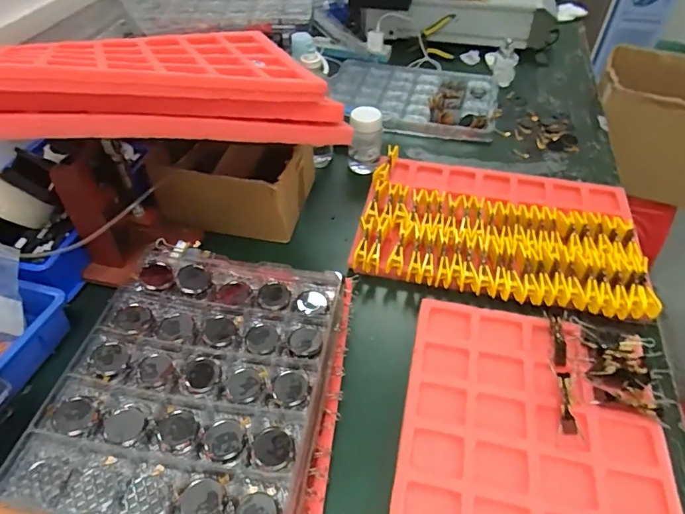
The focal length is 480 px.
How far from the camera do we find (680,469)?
611 mm

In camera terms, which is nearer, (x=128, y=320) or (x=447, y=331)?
(x=128, y=320)

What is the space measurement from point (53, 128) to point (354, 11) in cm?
126.5

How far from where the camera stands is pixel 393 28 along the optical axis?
151.7cm

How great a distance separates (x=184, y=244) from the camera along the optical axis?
2.620ft

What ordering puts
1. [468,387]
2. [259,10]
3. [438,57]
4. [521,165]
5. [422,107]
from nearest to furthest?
[468,387]
[259,10]
[521,165]
[422,107]
[438,57]

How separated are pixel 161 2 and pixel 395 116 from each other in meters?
0.595

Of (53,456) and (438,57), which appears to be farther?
(438,57)

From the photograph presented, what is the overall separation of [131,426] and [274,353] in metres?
0.182

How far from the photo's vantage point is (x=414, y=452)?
0.611 m

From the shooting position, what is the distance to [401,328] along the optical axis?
78.8 cm

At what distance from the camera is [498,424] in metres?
0.636

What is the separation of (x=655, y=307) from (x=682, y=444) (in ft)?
0.654

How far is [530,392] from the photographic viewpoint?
67.0 centimetres

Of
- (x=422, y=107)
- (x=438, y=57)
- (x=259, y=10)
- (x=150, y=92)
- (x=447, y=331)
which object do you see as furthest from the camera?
(x=438, y=57)

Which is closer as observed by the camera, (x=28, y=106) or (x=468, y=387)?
(x=28, y=106)

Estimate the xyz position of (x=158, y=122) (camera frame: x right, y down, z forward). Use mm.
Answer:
(-239, -175, 627)

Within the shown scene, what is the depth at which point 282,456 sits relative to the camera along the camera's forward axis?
51.8cm

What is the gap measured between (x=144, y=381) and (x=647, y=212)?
1.455m

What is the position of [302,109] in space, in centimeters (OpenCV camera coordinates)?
(-5.8, -21.3, 69.7)

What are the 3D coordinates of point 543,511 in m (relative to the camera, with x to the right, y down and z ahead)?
(0.235, 0.297, 0.562)

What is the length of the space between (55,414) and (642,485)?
694 millimetres

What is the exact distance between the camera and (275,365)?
1.988 ft
